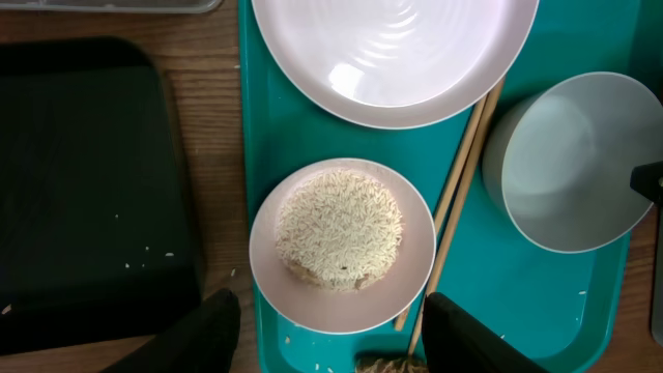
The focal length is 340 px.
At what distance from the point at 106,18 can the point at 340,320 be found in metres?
0.254

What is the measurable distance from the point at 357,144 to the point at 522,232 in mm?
127

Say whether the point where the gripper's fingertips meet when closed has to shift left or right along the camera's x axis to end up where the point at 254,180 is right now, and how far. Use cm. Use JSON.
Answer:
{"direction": "left", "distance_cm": 5.3}

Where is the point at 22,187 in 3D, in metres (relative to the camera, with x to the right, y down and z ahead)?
(-0.215, 0.000, 0.231)

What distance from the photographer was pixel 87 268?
9.72 inches

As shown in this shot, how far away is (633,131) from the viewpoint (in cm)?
23.1

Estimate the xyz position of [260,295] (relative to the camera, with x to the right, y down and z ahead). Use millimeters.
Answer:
(-55, 82, 254)

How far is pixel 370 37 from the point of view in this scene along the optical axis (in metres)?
0.229

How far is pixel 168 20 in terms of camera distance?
0.220 metres

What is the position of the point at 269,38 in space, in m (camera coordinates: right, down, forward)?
(-0.039, -0.093, 0.210)

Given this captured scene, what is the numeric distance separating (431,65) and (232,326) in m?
0.214

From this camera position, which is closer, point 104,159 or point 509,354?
point 509,354

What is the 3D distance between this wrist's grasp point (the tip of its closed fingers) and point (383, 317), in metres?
0.148

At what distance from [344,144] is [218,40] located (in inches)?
4.39

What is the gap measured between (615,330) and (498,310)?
122 mm

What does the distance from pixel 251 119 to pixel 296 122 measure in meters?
0.032

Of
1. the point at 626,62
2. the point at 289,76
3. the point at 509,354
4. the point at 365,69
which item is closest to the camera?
the point at 509,354

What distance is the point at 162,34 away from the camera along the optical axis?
222mm

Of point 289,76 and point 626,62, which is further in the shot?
point 626,62

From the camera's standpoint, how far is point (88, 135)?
0.228m

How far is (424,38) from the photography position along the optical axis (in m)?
0.233

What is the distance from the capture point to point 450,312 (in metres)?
0.078

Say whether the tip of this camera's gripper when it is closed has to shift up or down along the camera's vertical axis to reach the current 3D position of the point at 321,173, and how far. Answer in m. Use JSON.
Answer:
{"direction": "up", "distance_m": 0.043}

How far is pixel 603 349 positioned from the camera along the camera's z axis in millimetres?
289

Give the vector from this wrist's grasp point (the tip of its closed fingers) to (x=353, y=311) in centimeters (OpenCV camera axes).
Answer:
(1.6, 5.5, 14.4)

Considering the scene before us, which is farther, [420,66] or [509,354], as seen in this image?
[420,66]

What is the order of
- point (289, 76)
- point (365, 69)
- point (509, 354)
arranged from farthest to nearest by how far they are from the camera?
point (365, 69), point (289, 76), point (509, 354)
